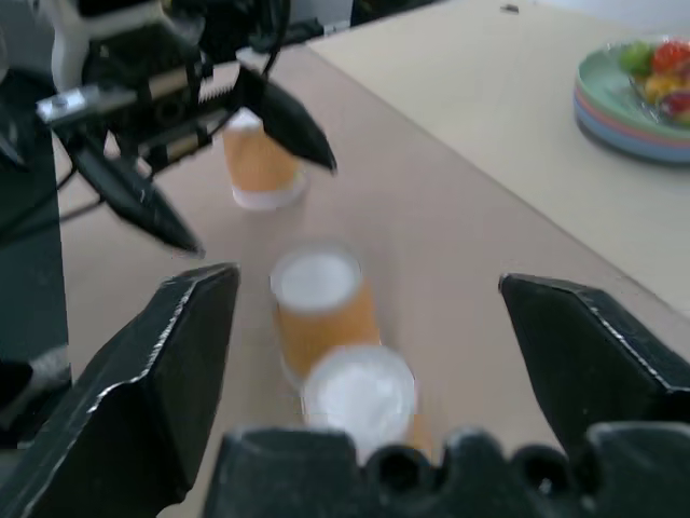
The z-distance from the camera to the spot at column 408, row 342 is 29 cm.
The z-distance from the camera to the spot at column 232, row 153 is 37 cm.
The z-distance from the camera to the spot at column 169, row 223 is 15 cm.
The z-distance from the camera to the spot at column 534, row 305 is 9 cm.
The z-distance from the camera to the spot at column 628, row 373 is 6 cm.
